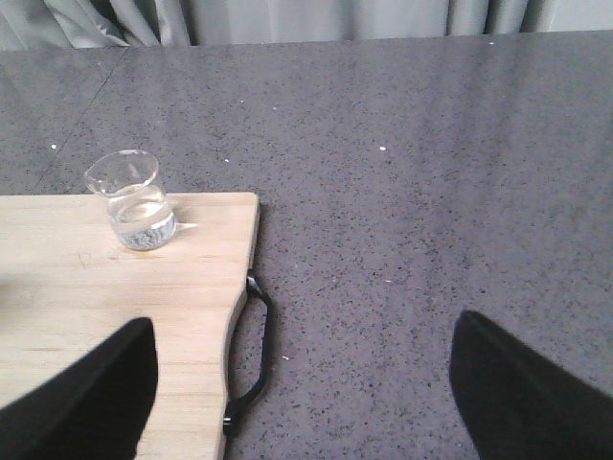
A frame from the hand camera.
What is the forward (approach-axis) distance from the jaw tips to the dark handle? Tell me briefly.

About 11.7 centimetres.

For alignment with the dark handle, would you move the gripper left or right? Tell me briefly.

Pretty sure it's left.

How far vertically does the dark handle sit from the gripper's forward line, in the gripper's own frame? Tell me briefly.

Should be 12.4 centimetres down.

